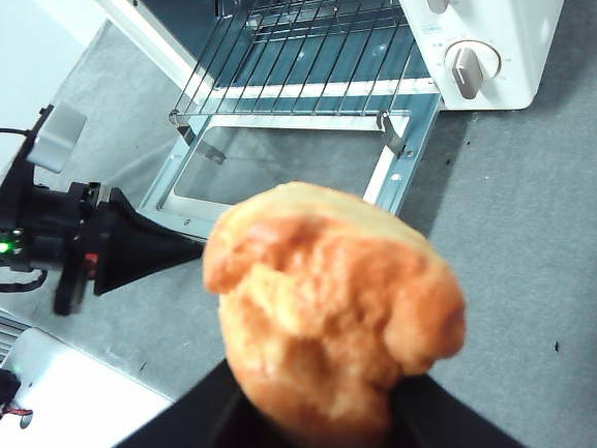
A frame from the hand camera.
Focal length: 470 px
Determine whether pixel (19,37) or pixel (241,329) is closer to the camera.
pixel (241,329)
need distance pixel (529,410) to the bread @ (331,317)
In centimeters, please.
25.4
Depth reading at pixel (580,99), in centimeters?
34.8
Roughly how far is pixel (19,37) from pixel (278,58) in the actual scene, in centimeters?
117.2
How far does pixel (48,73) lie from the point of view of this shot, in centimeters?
141.5
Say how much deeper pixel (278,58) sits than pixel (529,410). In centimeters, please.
24.0
